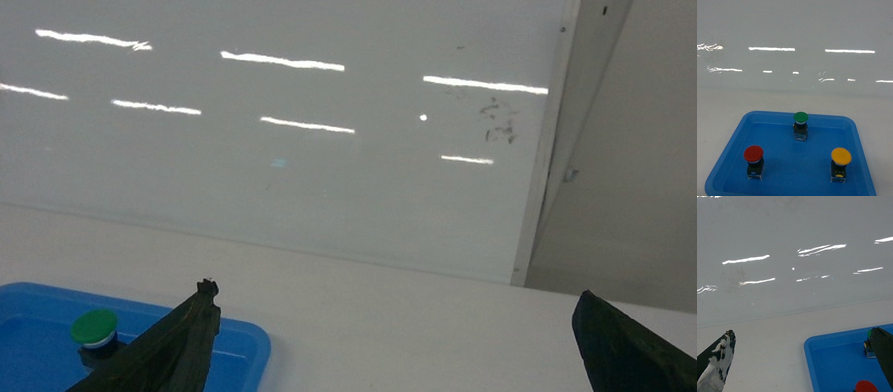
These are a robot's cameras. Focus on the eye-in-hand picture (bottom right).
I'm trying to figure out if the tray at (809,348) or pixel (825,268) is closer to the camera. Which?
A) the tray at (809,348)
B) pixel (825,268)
A
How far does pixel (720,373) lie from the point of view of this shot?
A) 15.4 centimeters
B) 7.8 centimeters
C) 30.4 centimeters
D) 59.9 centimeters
B
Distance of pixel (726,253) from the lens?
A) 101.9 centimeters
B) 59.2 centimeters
B
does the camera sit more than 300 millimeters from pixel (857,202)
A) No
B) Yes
B
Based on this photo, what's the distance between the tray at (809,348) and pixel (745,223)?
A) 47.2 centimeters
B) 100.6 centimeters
A
